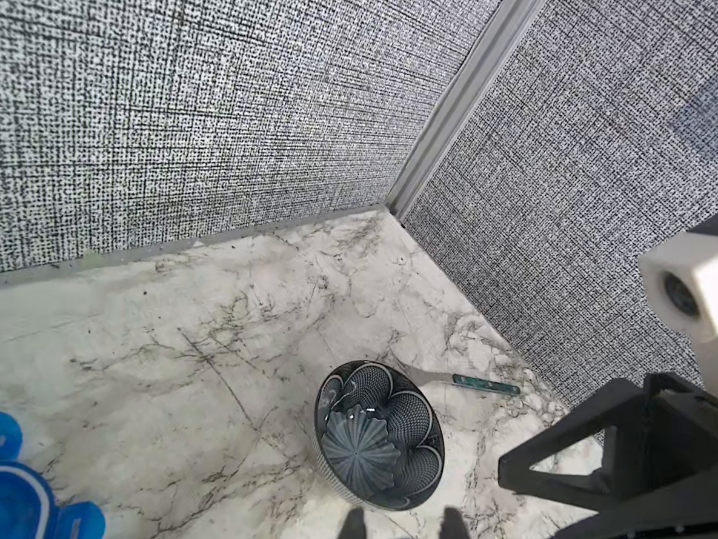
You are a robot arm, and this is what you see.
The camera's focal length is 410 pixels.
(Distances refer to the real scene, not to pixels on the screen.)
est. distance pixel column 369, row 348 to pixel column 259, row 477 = 17.4cm
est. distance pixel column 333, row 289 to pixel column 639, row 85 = 44.1cm
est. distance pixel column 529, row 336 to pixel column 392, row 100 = 39.2cm
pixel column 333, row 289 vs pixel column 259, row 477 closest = pixel column 259, row 477
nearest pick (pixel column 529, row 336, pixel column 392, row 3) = pixel column 392, row 3
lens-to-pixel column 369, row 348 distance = 42.9cm
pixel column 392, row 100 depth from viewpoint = 53.3cm
